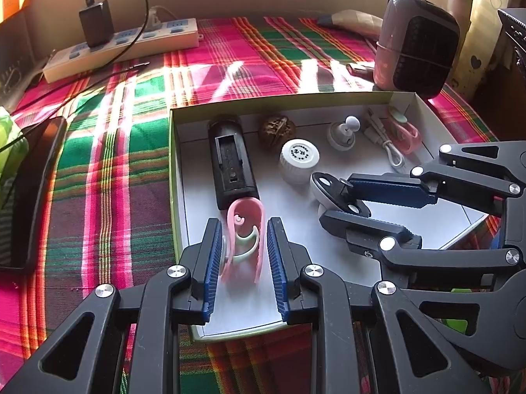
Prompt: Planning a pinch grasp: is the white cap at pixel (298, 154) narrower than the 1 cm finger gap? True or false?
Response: false

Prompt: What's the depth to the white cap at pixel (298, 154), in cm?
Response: 15.9

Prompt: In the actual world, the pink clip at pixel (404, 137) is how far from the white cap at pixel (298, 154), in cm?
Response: 11.3

